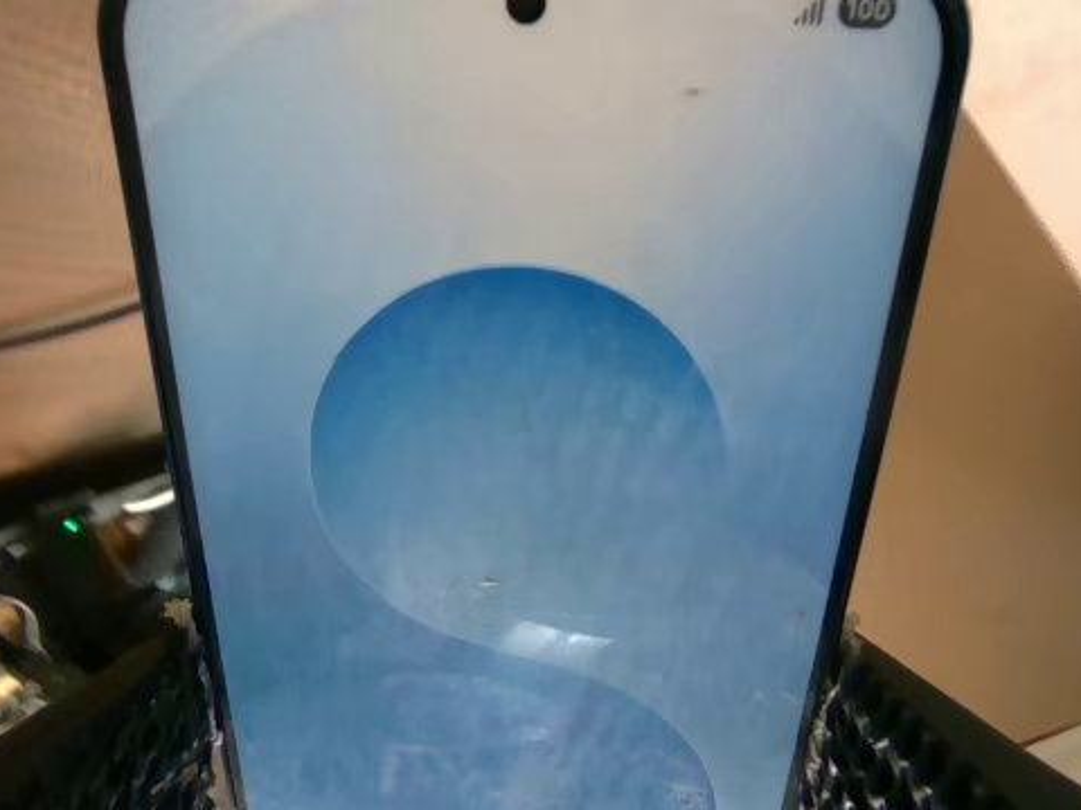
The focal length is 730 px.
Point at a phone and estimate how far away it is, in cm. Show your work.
Position in the image: (530, 223)
Edge pixels: (163, 405), (890, 405)
Span in pixels = 890 - 163 = 727 px
Actual span ~ 7.6 cm
Distance = focal length * actual span / span in pixels = 730 * 7.6 / 727 = 7.6 cm
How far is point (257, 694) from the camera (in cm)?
9.0
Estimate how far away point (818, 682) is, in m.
0.087
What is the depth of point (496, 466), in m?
0.080
